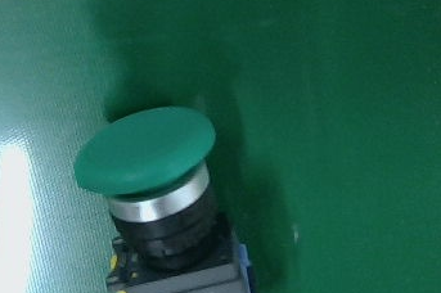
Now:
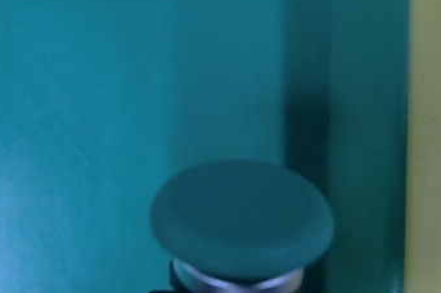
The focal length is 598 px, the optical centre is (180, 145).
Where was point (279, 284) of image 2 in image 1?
moved
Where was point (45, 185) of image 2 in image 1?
out of view
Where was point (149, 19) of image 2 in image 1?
out of view
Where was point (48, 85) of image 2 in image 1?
out of view
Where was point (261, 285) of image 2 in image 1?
moved
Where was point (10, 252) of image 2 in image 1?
out of view
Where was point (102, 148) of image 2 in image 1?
out of view
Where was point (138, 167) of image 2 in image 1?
out of view
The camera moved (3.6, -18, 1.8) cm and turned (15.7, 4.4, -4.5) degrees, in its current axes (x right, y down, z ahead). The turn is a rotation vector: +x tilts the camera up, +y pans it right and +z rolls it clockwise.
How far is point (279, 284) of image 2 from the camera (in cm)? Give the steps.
In image 1: it moved, so can't triangulate
Depth: about 13.0 cm
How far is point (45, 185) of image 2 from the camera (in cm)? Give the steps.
In image 1: out of view, so can't triangulate
Depth: about 18.5 cm
